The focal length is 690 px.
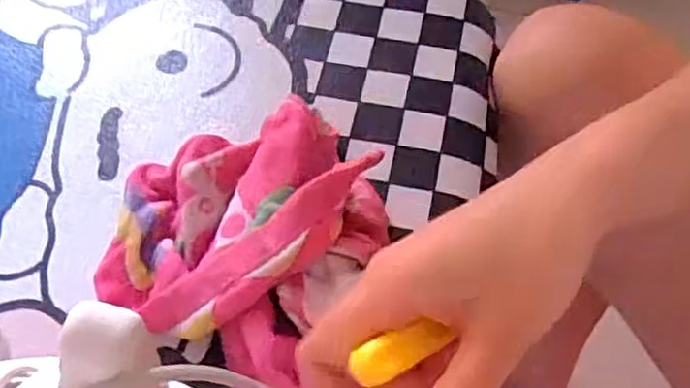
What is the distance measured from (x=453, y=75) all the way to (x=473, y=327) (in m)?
0.235

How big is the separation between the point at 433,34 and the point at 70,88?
0.232 metres

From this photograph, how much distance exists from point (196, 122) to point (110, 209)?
0.072 m

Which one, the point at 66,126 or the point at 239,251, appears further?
the point at 66,126

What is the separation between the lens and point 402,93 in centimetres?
42.9

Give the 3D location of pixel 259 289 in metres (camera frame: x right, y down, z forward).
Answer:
(-0.039, 0.044, 0.314)

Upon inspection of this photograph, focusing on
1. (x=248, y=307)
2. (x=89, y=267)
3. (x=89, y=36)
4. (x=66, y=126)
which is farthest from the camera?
(x=89, y=36)

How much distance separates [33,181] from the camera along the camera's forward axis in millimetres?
386

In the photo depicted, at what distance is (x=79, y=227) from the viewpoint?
371 millimetres

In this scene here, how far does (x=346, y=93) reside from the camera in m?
0.433

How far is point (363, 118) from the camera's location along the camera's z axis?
0.426 m

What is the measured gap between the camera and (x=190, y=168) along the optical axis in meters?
0.359

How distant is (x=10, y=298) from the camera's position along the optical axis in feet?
1.140

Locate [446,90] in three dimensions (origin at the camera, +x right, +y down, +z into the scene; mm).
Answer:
(64, -65, 436)

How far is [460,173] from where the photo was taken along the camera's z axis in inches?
15.87

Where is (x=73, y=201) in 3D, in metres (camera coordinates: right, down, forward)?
(-0.149, 0.004, 0.383)

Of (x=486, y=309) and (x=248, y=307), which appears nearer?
(x=486, y=309)

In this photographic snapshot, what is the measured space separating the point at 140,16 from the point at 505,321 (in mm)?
330

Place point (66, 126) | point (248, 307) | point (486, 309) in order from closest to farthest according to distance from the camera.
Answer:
point (486, 309), point (248, 307), point (66, 126)

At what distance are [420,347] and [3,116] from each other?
0.296 m

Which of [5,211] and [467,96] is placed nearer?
[5,211]

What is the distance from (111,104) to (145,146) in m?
0.043

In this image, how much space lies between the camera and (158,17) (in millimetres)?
459
